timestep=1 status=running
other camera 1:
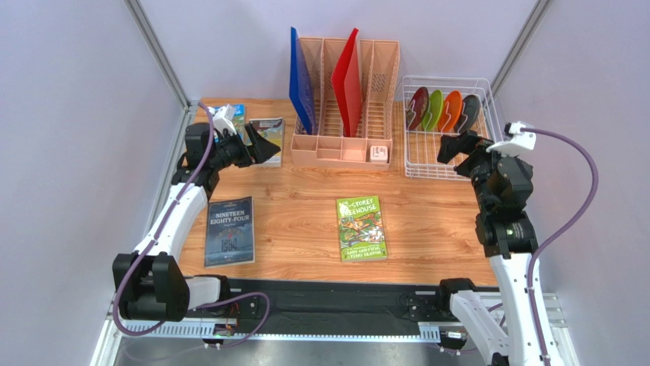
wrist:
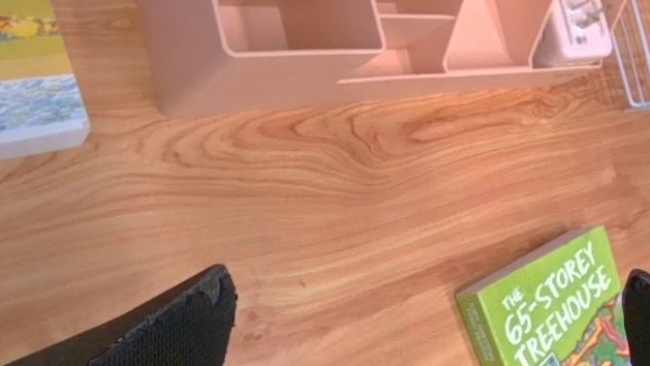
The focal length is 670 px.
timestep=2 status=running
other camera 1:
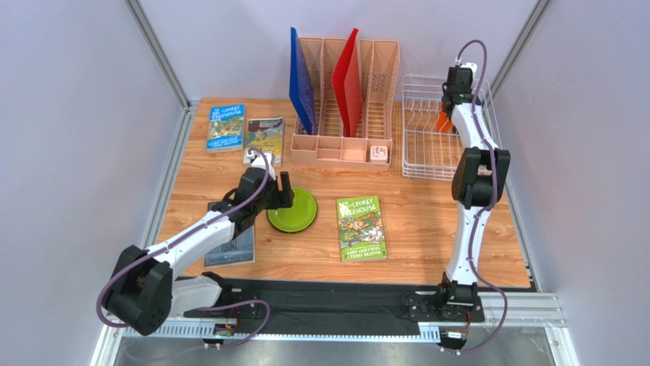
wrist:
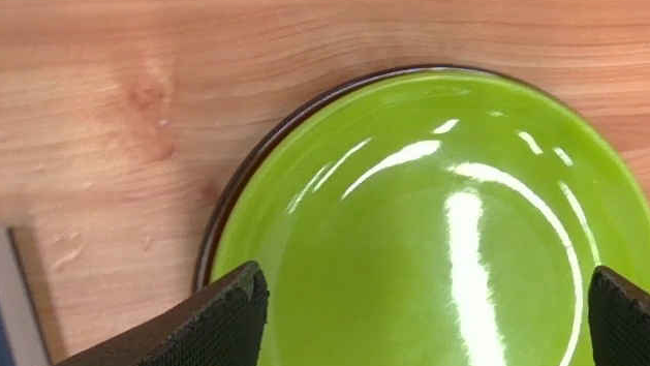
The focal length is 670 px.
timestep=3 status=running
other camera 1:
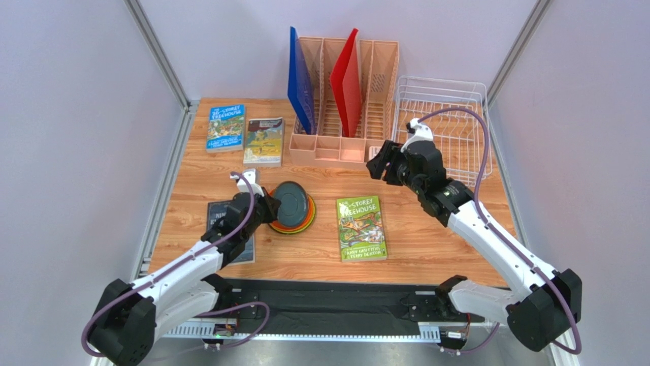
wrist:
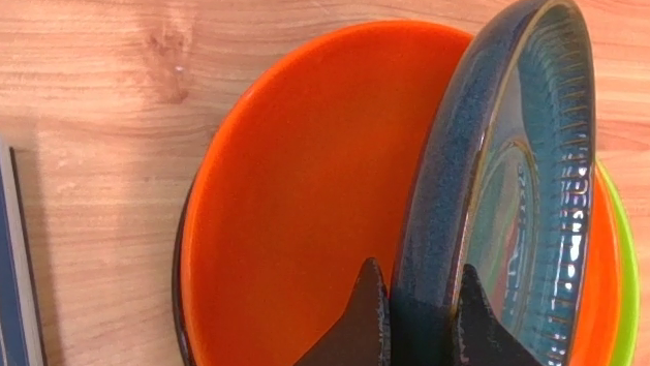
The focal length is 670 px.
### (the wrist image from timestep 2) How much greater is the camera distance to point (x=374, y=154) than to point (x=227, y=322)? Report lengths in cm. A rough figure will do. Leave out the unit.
9

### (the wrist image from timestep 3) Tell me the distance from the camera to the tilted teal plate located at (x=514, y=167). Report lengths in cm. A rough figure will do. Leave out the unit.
19

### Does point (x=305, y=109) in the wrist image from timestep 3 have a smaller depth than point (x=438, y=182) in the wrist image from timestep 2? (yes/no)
yes

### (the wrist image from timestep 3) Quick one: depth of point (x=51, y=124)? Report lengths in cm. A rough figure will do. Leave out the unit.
22

